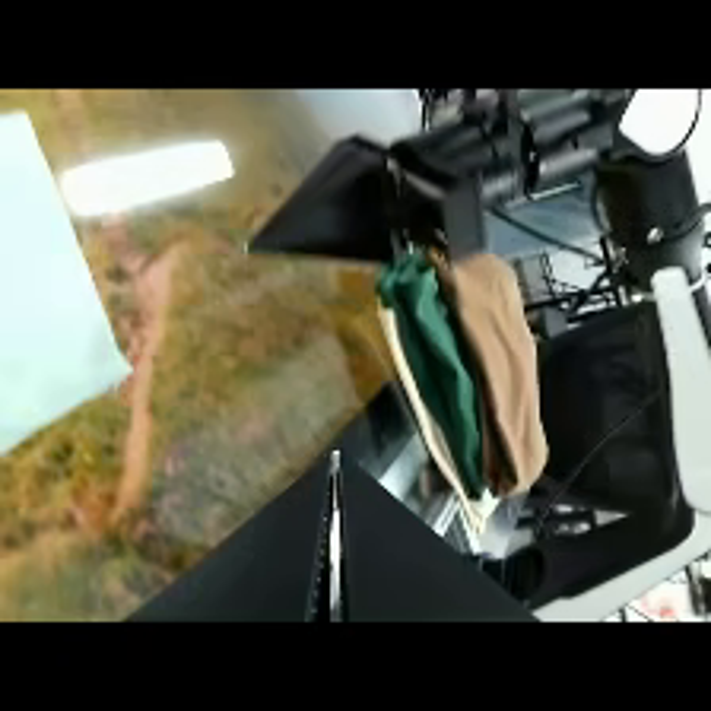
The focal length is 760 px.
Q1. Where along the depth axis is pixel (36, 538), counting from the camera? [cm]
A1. Measured from the camera, pixel (36, 538) is 46.8 cm away.

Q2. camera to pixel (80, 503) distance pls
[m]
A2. Pixel (80, 503) lies at roughly 0.502 m from the camera.

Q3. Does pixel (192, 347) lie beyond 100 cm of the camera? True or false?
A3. False

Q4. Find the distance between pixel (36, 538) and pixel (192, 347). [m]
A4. Pixel (36, 538) and pixel (192, 347) are 0.210 m apart.

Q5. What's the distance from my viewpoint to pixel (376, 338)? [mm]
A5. The range from the camera to pixel (376, 338) is 916 mm.

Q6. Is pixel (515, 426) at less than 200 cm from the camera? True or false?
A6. True

